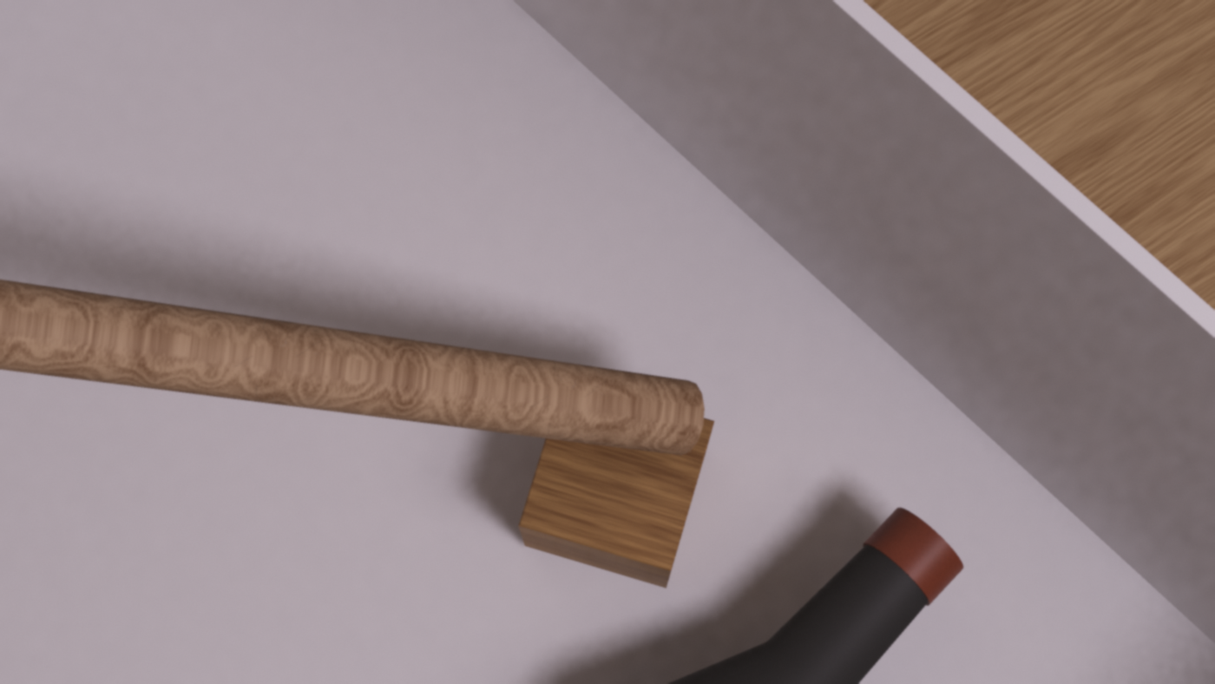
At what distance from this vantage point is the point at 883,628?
64.9cm

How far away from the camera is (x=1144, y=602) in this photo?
701 mm

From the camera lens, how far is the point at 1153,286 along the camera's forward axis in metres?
0.505

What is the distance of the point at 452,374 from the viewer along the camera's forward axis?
0.599 meters

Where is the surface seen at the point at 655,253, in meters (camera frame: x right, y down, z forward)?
(0.018, -0.033, 0.731)

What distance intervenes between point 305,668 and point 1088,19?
381 mm

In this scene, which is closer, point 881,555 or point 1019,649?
point 881,555

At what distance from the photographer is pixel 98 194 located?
0.736 meters

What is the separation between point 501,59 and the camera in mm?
748

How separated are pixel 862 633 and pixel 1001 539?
0.087 metres

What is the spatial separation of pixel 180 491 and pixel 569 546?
0.148m

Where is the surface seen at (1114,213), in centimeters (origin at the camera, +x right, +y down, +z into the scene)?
(19.0, -4.8, 73.7)

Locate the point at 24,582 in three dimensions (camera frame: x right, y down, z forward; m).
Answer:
(-0.208, 0.086, 0.702)

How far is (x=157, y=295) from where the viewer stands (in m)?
0.727

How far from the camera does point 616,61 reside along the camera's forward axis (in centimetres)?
71.1

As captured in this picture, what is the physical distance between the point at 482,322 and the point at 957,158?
9.36 inches

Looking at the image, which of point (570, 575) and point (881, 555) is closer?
point (881, 555)

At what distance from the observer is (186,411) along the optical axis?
717 mm

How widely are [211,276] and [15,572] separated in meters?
0.127

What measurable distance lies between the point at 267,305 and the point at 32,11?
0.150 m
